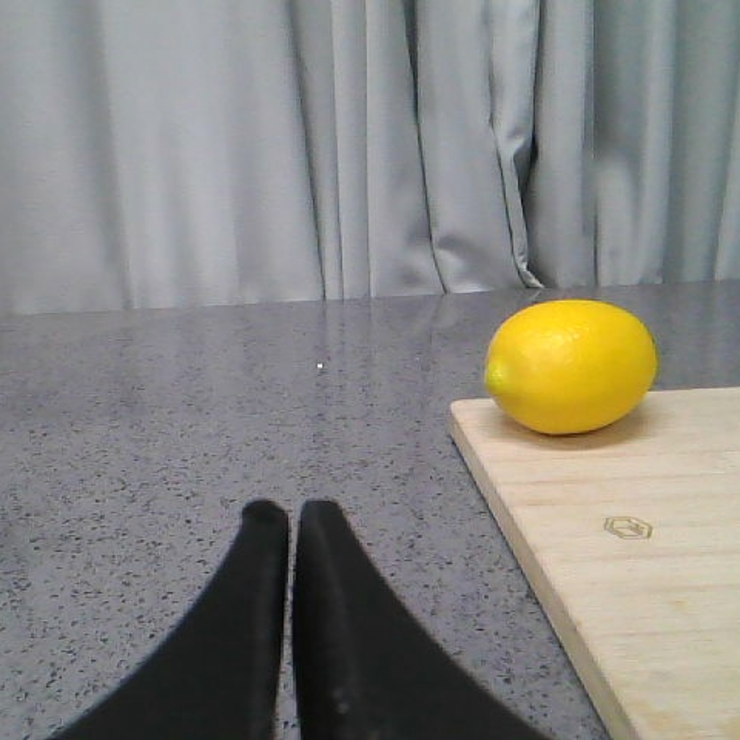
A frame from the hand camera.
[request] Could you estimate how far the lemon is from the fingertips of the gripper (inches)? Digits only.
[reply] 10.3
